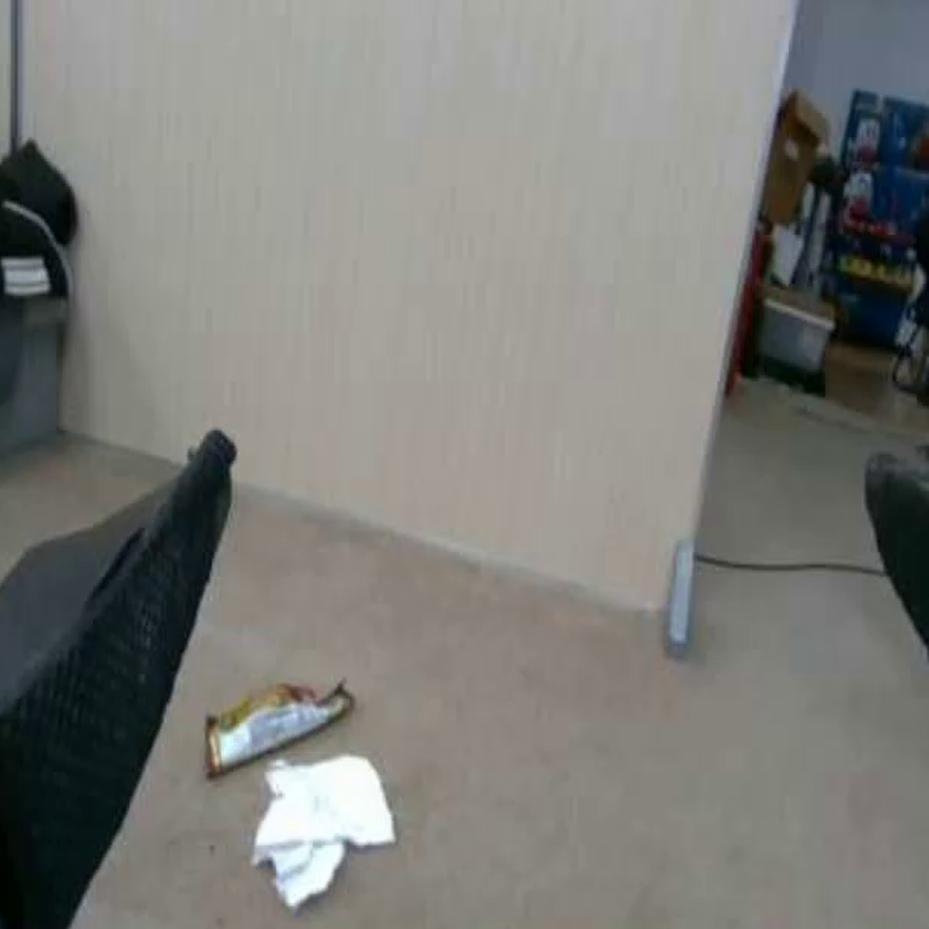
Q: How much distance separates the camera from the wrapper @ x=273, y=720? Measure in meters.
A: approximately 0.844 m
